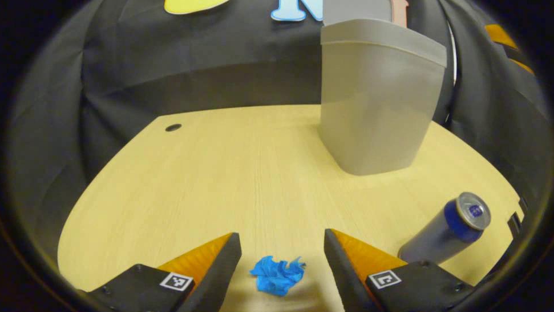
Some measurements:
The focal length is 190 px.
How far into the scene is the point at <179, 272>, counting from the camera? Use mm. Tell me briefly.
Looks like 72 mm.
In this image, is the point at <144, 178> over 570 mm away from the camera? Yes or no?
No.
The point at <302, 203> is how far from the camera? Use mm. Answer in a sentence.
It's 254 mm away.
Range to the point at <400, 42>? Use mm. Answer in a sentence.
That's 155 mm.
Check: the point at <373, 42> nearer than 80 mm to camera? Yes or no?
No.
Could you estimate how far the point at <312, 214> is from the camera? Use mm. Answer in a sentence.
The point at <312, 214> sits about 236 mm away.
